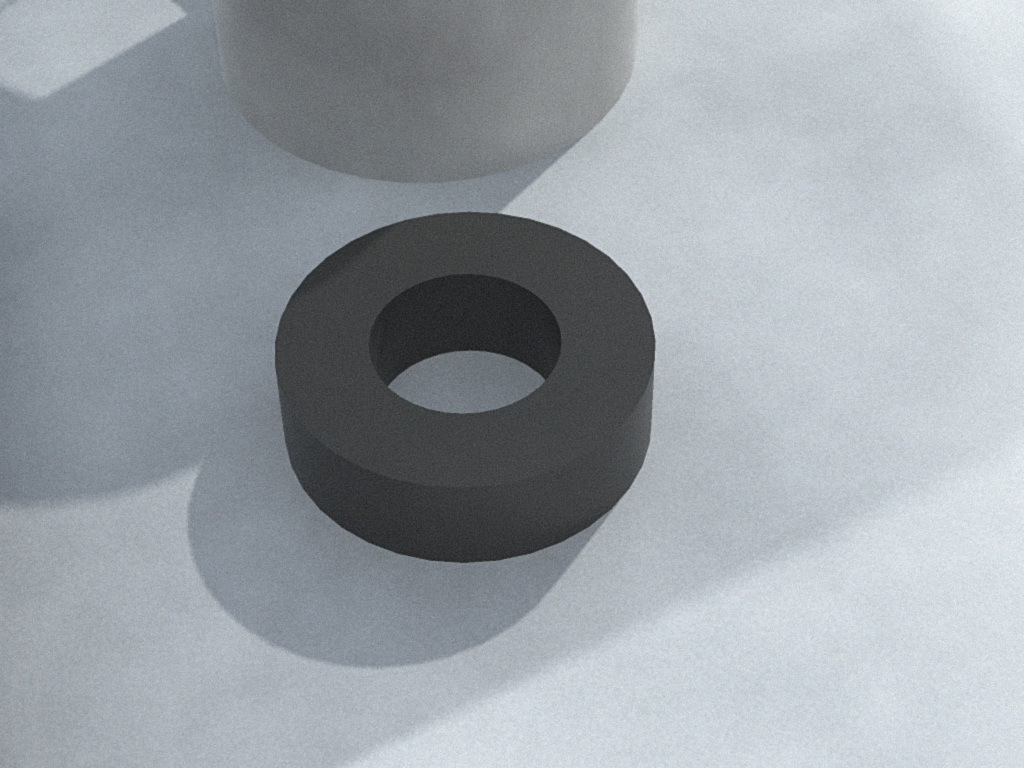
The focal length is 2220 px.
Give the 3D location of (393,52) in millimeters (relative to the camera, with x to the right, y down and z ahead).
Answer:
(-21, -60, 400)

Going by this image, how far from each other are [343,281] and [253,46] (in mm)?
63

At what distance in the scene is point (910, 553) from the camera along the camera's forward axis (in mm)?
361

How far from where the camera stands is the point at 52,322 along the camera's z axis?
39.9cm

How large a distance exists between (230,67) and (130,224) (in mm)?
39

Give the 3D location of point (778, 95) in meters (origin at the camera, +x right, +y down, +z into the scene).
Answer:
(0.053, -0.057, 0.439)

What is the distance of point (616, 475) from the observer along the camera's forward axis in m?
0.363

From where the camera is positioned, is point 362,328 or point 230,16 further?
point 230,16

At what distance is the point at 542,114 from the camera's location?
42.0 centimetres

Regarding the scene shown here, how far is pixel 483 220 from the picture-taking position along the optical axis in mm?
388

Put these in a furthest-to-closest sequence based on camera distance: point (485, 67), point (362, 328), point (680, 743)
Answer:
point (485, 67), point (362, 328), point (680, 743)

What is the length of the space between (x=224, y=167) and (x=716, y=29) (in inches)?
4.14

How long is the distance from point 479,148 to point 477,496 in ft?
0.306

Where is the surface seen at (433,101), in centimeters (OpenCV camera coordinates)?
(-1.4, -5.2, 40.9)

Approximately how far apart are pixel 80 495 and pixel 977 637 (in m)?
0.148

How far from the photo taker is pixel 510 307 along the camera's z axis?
38.3 centimetres

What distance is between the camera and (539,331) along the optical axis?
38.1cm

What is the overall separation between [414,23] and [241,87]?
5.0cm

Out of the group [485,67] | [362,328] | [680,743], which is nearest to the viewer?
[680,743]

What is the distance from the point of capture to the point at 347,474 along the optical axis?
354mm

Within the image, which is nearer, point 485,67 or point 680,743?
point 680,743

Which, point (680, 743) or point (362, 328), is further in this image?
point (362, 328)

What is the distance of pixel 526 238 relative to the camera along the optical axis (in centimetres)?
38.5
